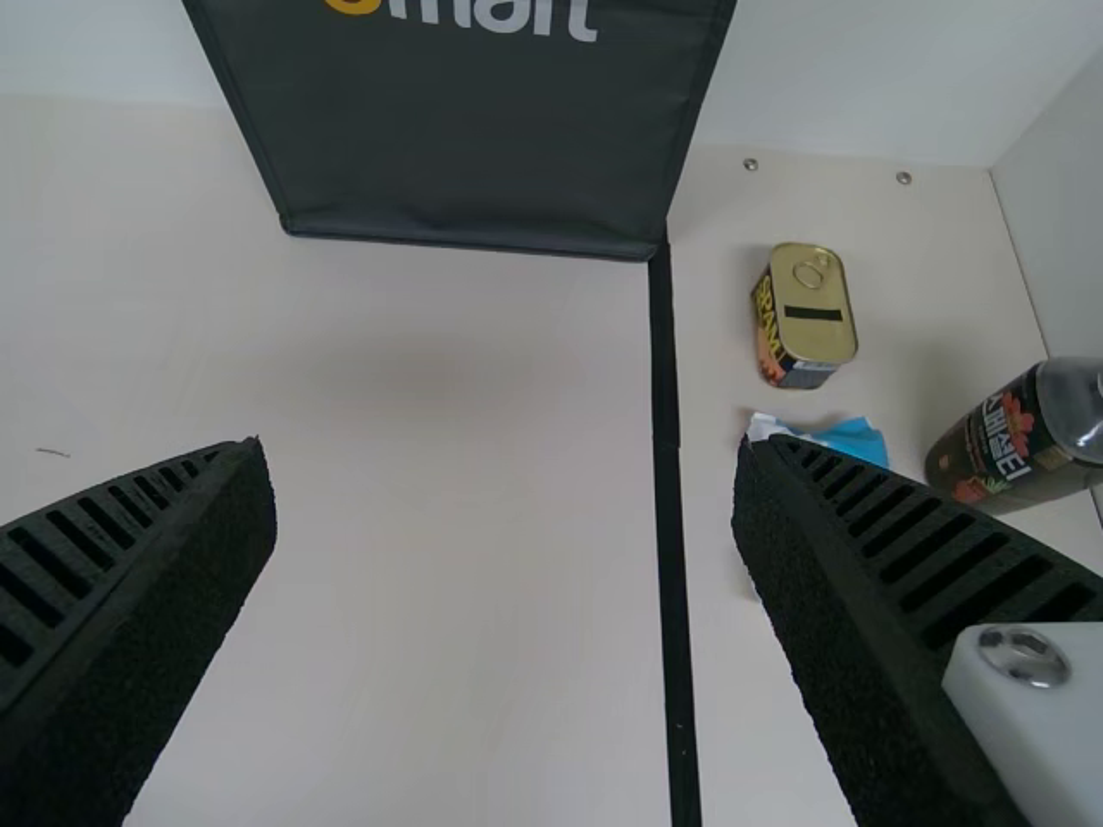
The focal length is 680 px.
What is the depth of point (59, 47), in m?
0.524
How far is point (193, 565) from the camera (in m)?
0.087
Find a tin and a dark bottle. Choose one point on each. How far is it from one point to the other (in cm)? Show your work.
Tin: pixel (803, 316), depth: about 47.0 cm
Dark bottle: pixel (1017, 435), depth: about 38.7 cm
Difference across the image: about 12.3 cm
Depth difference = 47.0 - 38.7 = 8.3 cm
Total distance = sqrt(difference across the image^2 + depth difference^2) = sqrt(12.3^2 + 8.3^2) = 14.8 cm
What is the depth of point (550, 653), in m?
0.410
